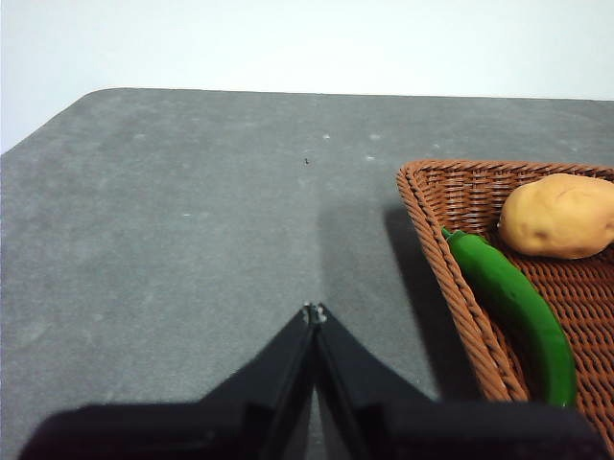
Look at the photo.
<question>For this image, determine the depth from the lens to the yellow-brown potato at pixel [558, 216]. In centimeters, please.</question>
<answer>Around 30.9 cm.</answer>
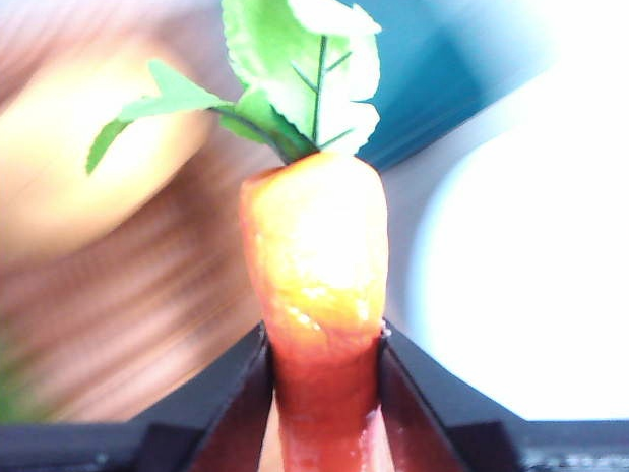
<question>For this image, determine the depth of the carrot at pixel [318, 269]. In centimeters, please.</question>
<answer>Around 10.0 cm.</answer>
